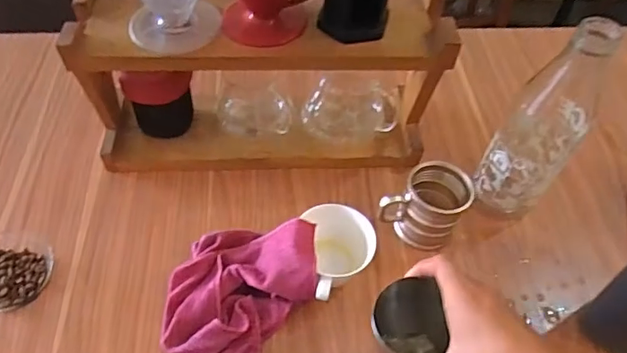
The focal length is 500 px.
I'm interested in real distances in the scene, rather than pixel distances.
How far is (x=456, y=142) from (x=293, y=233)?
31.7 cm

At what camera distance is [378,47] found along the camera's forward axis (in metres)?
0.593

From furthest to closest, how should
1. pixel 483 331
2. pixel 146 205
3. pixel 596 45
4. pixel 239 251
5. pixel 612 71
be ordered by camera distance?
1. pixel 612 71
2. pixel 146 205
3. pixel 239 251
4. pixel 596 45
5. pixel 483 331

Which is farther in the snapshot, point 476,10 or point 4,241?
point 476,10

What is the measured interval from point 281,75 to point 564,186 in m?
0.435

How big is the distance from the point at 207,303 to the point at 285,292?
89mm

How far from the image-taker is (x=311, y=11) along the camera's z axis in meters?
0.591

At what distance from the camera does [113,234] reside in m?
0.622

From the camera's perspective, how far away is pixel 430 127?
2.522ft

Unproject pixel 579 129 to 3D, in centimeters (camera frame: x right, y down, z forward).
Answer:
(30.0, -5.3, 60.0)

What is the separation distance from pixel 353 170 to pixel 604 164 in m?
0.354

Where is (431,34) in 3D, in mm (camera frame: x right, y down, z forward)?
(133, -161, 585)

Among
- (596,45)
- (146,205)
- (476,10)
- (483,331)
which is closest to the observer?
(483,331)

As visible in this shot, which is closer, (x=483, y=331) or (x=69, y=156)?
(x=483, y=331)

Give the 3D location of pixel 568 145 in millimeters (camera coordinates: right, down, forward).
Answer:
(299, -37, 622)

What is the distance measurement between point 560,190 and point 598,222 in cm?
5.9

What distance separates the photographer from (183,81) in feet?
2.105

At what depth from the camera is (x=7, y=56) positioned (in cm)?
81.0

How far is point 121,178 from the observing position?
671mm

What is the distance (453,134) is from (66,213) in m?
0.555

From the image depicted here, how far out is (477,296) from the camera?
41.3 cm

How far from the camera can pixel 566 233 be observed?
25.97 inches

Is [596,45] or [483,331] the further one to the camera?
[596,45]
